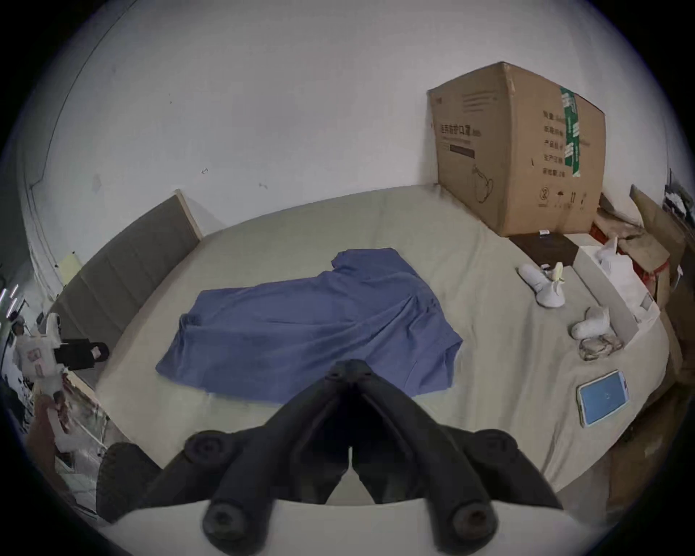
> Quick one: depth of the point at [174, 217]? Give it in metres.
About 0.913 meters.
> Range to the point at [428, 137]? Give it in metres.
About 0.812 meters.
> Depth estimate for the point at [245, 109], please. Give it in metres.
About 0.713 meters.
> Kindly provide the distance between the point at [240, 208] and the point at [275, 191]. Give it in metres.
About 0.254 meters.
> What is the depth value of the point at [240, 208]? Give it in metres.
About 1.070 meters.
> Judging from the image, how far is the point at [245, 109] from the point at [368, 185]? Give it in metres.
About 0.770 meters.
> So which is further, the point at [323, 254] or the point at [275, 191]?
The point at [275, 191].
> Based on this photo, what's the distance between the point at [323, 254] and the point at [174, 217]? Give it in metres.
About 1.074 meters.
